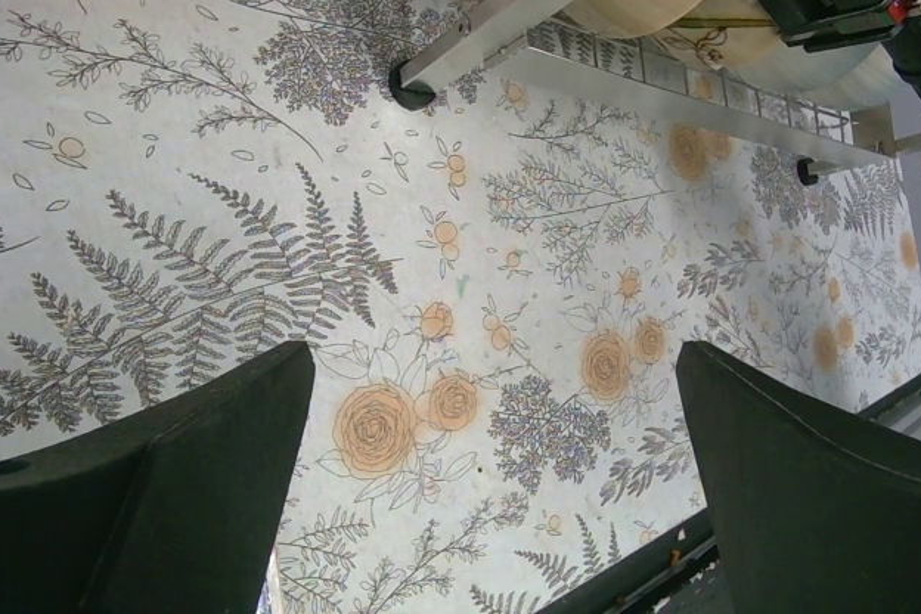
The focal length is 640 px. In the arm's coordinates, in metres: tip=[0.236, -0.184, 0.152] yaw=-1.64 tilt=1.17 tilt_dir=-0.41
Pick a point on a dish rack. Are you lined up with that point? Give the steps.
Dish rack: at (511, 37)
Going straight down, the gripper lands at: (290, 360)
Offset right in the picture ≈ 0.055 m
Offset up in the picture ≈ 0.129 m
Picture right, in the arm's axes = (cos(yaw), sin(yaw)) = (cos(-1.64), sin(-1.64)) = (-0.069, -0.998)
Picture up, in the arm's axes = (-sin(yaw), cos(yaw)) = (0.998, -0.069)
Move = offset right * picture right + offset up * picture up = 0.055 * (-0.069, -0.998) + 0.129 * (0.998, -0.069) = (0.125, -0.064) m
New position = tip + move = (0.236, -0.184) + (0.125, -0.064) = (0.361, -0.248) m
Length of the move = sqrt(0.125^2 + (-0.064)^2) = 0.140 m
Lined up (within 0.02 m)? 0.140 >= 0.02, so no
